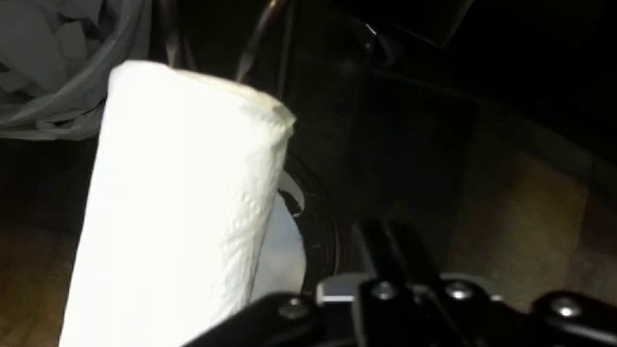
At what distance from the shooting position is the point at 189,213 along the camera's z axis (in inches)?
7.04

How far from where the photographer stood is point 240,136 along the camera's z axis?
0.180 meters

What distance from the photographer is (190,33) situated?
2.755 ft

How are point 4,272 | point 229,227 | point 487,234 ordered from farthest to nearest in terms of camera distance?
point 487,234 → point 4,272 → point 229,227

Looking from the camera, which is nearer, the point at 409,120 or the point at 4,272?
the point at 4,272

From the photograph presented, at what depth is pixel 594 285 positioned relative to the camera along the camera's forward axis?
32.24 inches

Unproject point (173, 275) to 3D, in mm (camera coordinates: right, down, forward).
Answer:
(-38, 28, 179)

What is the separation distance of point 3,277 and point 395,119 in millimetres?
514

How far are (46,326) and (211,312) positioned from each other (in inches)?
25.21

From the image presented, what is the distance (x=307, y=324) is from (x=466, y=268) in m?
0.725

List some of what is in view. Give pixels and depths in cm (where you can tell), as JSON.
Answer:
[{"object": "tissue holder", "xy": [266, 26]}, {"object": "tissue roll", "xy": [171, 195], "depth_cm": 17.8}]

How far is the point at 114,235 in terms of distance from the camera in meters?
0.182

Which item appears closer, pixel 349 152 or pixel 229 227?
pixel 229 227

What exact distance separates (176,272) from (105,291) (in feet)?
0.071

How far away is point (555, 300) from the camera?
12.6 cm

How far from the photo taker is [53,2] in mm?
684

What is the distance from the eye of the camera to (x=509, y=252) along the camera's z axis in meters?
0.817

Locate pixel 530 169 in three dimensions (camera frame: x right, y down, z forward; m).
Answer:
(0.276, -0.004, 0.838)
